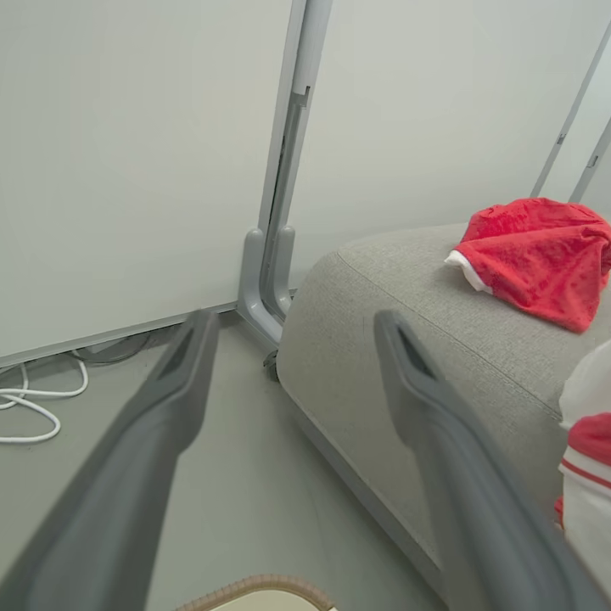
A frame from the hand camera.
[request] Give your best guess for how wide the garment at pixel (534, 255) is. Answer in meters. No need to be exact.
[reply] 0.16
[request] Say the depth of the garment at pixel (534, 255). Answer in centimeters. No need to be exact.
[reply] 42
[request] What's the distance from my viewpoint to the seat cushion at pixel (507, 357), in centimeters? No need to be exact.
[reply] 38
